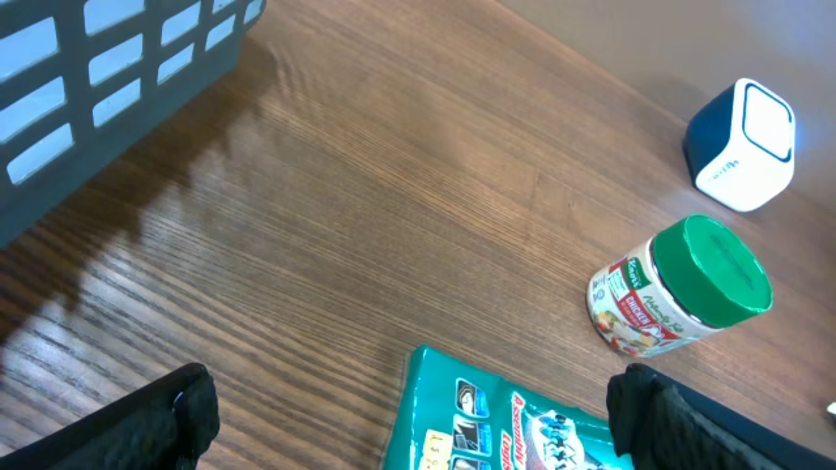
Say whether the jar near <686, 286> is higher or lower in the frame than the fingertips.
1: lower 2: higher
2: higher
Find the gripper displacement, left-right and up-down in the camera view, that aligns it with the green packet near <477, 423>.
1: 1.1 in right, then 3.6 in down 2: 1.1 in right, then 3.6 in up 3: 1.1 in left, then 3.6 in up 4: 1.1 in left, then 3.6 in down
1: 1.1 in right, then 3.6 in down
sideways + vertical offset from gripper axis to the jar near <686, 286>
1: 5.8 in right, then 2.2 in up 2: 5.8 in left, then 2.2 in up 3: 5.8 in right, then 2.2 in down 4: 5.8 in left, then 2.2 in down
3: 5.8 in right, then 2.2 in down
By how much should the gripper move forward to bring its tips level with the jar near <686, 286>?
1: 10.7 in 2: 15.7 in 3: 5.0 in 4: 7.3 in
3: 5.0 in
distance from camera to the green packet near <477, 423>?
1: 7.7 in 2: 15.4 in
1: 7.7 in
